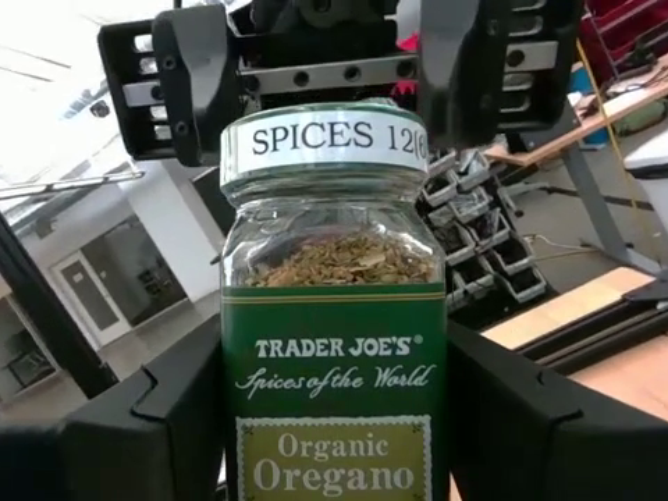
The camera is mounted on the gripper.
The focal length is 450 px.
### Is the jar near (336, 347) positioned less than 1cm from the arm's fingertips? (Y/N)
N

